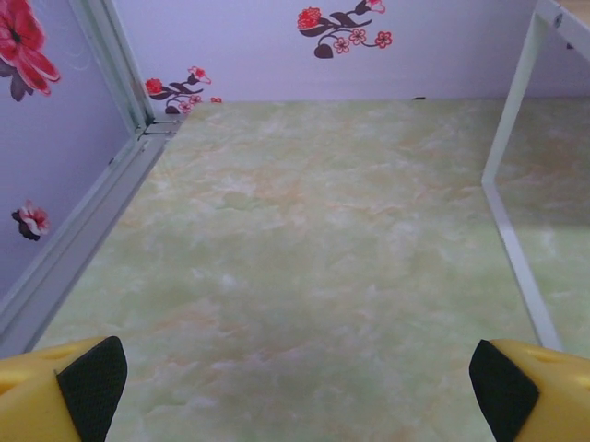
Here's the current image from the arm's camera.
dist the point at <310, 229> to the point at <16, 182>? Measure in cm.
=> It comes to 30.3 centimeters.
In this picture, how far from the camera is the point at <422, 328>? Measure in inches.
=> I'd say 10.0 inches.
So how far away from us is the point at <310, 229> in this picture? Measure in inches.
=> Around 13.0 inches.
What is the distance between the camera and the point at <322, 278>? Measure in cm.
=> Roughly 29.0 centimeters.
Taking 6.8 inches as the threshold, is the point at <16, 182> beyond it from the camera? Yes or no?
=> Yes.
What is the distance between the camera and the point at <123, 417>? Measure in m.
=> That's 0.226 meters.
